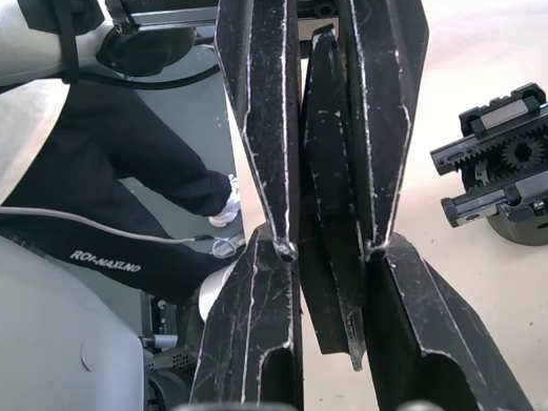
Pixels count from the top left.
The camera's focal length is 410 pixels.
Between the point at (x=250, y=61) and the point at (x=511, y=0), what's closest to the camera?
The nearer one is the point at (x=250, y=61).
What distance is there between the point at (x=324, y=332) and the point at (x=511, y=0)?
~293 mm
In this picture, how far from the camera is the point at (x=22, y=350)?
Somewhere near 247 mm.
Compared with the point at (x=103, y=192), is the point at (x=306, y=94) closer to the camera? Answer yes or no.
Yes
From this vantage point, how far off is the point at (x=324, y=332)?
It's 84 mm away.
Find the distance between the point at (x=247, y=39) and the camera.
Estimated at 76 mm.
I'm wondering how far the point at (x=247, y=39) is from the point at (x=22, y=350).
247 mm
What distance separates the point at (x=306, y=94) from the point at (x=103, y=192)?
It comes to 831 mm.
